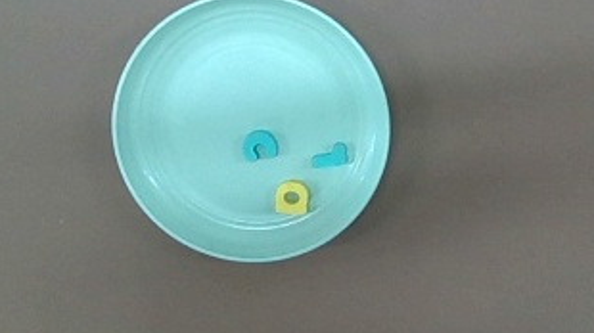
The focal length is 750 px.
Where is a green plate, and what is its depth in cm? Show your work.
Position in the image: (240, 64)
Endpoints: (153, 30), (347, 223)
Apparent size = √((347 - 153)² + (223 - 30)²) = 274 px
Physical size ≈ 19.6 cm
Depth = focal length · physical size / apparent size = 750 · 19.6 / 274 = 53.6 cm
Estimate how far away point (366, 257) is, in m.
0.58
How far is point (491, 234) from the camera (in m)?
0.58
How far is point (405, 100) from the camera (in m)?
0.56
